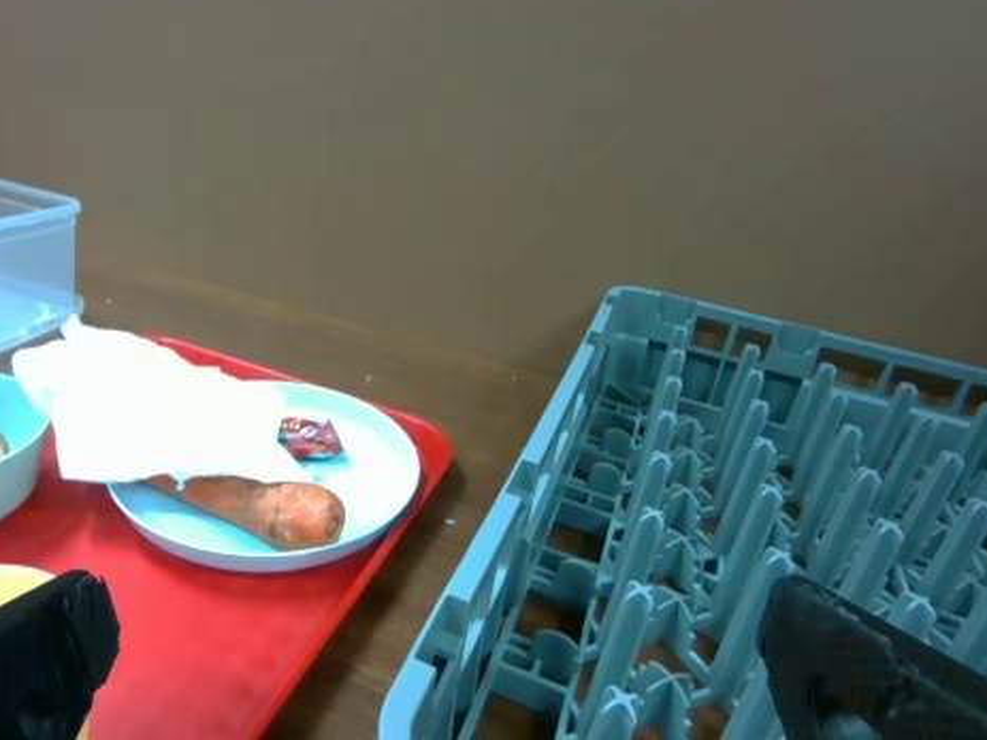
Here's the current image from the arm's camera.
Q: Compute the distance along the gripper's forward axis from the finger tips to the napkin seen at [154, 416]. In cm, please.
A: 25.0 centimeters
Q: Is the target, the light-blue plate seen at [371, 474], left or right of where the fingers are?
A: left
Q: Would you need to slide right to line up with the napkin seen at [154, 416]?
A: no
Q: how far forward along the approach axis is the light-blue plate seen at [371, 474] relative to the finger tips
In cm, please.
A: 29.9 centimeters
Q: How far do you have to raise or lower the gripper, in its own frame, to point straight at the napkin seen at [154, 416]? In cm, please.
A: down: 11.3 centimeters
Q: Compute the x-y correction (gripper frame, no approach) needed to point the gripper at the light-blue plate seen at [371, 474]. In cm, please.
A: left: 4.2 centimeters / down: 18.2 centimeters
